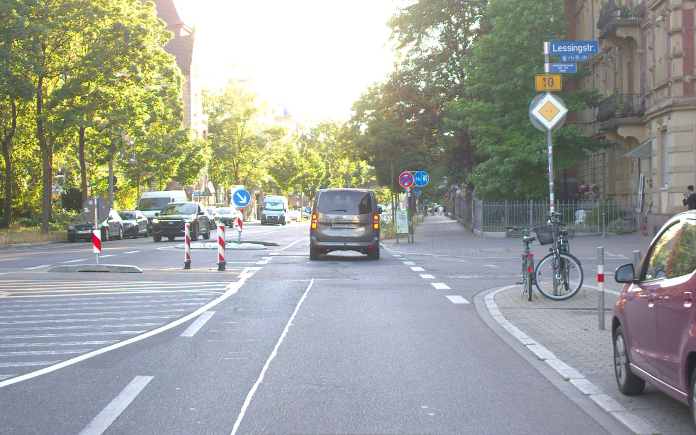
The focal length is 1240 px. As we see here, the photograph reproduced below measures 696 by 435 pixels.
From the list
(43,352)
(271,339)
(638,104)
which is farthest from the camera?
(638,104)

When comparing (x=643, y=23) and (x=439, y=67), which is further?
(x=439, y=67)

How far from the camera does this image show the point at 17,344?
12563mm

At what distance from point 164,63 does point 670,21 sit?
75.7 feet

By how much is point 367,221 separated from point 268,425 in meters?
23.6

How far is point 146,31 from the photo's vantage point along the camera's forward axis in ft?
168

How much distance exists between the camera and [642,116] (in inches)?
1782

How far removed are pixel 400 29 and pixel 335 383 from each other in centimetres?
5420

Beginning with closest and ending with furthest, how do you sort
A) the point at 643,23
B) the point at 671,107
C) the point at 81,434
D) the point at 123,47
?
the point at 81,434 → the point at 671,107 → the point at 643,23 → the point at 123,47

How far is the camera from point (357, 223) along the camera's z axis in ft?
105

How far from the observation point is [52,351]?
12060 mm

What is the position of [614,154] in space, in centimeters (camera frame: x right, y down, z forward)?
(1230, -268, 5688)

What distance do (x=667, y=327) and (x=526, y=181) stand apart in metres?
46.2

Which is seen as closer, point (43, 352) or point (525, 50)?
point (43, 352)

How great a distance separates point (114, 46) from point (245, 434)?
147 feet

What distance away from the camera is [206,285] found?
840 inches

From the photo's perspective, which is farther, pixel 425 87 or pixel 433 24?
pixel 425 87

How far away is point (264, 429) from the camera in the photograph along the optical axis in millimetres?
8227

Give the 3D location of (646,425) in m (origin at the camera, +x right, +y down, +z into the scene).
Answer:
(2.06, 1.45, 8.50)

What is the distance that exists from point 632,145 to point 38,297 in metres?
36.3

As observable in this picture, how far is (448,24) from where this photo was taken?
5702 cm

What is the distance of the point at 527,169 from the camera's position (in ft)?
166
